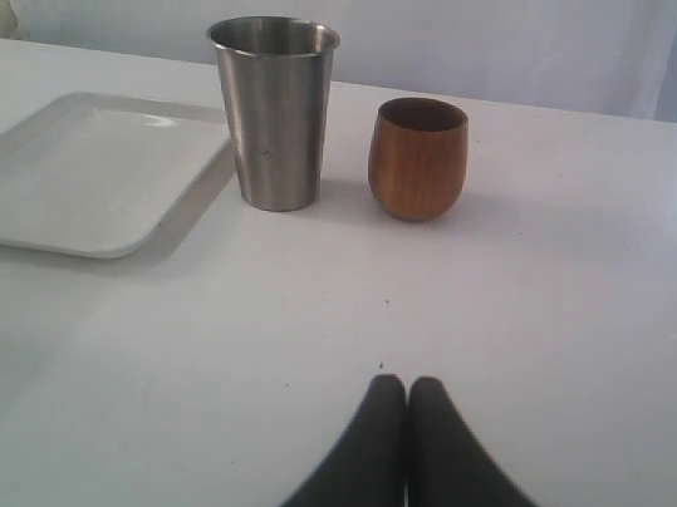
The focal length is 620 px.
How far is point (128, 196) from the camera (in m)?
0.487
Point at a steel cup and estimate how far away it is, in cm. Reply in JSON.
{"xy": [274, 113], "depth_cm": 42.5}
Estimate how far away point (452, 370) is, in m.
0.360
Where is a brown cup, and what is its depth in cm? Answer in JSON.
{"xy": [417, 156], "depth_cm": 44.6}
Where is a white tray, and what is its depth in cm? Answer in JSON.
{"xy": [88, 176], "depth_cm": 50.8}
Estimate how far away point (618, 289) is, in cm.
44.1
